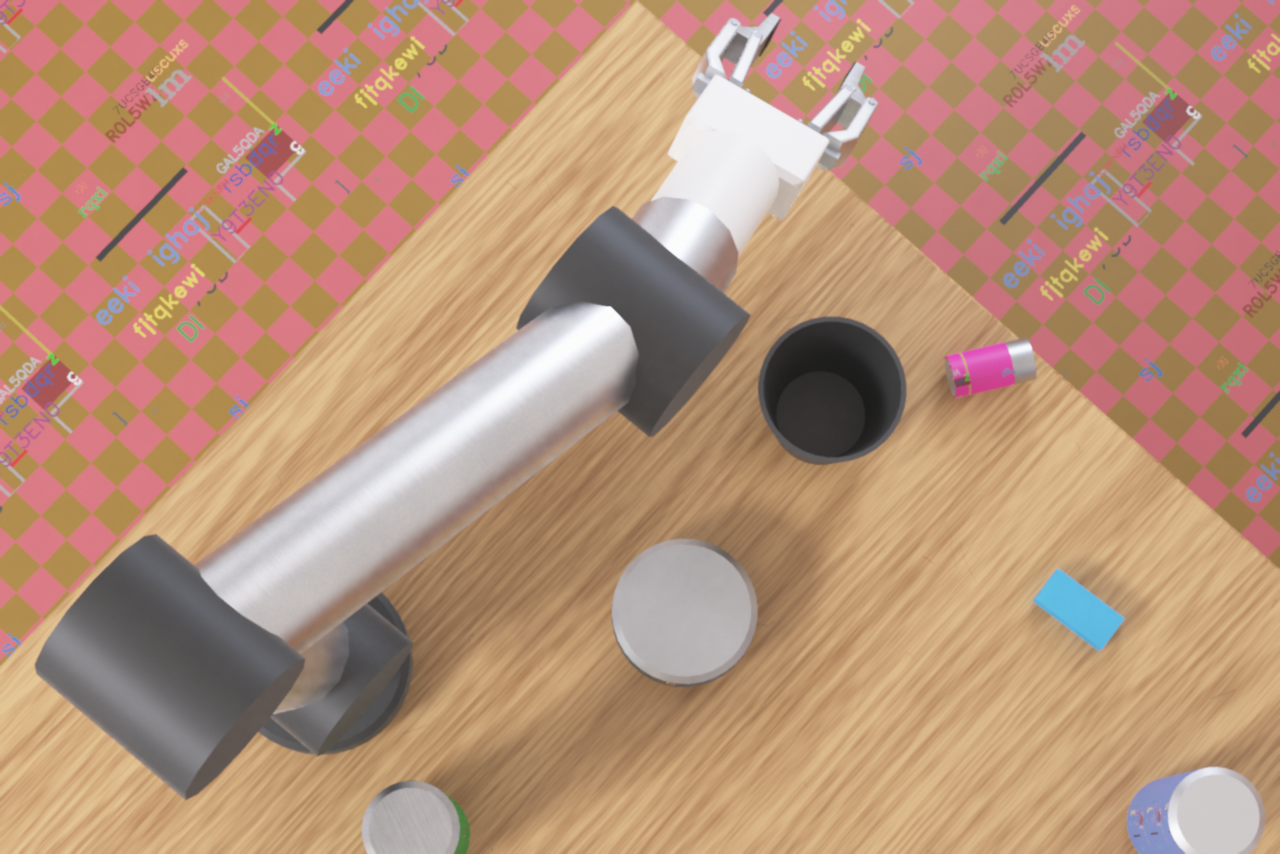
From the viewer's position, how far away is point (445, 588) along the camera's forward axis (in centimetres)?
172.7

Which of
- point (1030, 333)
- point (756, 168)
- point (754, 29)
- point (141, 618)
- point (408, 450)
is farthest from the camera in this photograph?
point (1030, 333)

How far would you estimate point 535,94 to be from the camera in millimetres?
2405

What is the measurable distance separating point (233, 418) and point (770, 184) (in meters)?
0.888

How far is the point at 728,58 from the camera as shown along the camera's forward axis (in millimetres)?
1673

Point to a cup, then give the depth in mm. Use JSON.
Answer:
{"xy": [831, 390], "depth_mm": 1746}

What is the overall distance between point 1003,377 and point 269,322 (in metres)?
0.826

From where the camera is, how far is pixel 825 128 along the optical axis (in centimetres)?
164.0

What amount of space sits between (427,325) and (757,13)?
2.485ft

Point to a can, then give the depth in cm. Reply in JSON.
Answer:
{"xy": [684, 612], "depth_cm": 169.2}

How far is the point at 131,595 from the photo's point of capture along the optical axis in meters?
1.275

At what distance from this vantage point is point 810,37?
2.416 meters

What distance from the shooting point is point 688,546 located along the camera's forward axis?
5.571 ft

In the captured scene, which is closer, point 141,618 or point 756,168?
point 141,618

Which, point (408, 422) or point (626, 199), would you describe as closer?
point (408, 422)

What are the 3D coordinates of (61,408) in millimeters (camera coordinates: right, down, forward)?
(-468, -15, 2357)

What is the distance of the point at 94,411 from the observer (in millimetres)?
2357

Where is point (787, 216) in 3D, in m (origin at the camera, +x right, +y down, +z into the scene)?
(0.090, -0.128, 1.767)

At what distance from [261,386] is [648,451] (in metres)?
0.695
